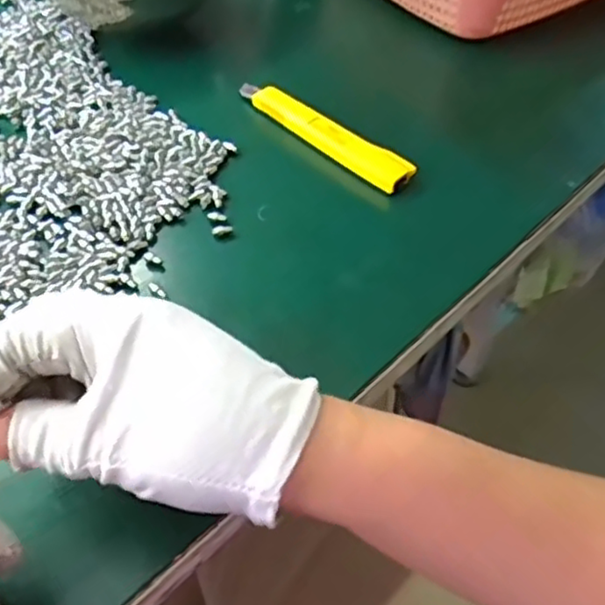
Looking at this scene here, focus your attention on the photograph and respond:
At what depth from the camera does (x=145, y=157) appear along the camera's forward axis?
387 millimetres

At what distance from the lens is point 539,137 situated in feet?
1.40

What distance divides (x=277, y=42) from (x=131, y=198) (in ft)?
1.08

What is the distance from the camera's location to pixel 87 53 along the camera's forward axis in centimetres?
45.5

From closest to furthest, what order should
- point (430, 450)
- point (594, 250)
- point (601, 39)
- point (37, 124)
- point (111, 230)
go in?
point (430, 450)
point (111, 230)
point (37, 124)
point (601, 39)
point (594, 250)

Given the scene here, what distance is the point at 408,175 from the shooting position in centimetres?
38.1

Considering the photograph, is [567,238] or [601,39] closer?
[601,39]

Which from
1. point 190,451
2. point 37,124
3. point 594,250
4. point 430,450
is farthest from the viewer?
point 594,250

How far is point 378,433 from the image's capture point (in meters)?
0.25

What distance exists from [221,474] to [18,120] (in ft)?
0.93

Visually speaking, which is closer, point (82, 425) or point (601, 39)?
point (82, 425)

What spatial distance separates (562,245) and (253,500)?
73.0 centimetres

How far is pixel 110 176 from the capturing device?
377 millimetres

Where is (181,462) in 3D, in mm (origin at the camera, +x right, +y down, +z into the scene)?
(-39, 51, 222)

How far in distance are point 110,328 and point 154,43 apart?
0.33m

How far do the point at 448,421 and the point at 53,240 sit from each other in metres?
0.96

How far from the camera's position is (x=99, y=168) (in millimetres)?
380

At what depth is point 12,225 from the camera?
352 mm

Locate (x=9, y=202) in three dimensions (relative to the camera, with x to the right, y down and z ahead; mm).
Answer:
(-155, -52, 363)

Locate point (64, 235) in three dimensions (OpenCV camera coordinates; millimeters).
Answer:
(-120, -34, 350)

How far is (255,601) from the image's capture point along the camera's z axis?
17.71 inches

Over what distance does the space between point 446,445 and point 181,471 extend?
9.7 cm

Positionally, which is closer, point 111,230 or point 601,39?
point 111,230
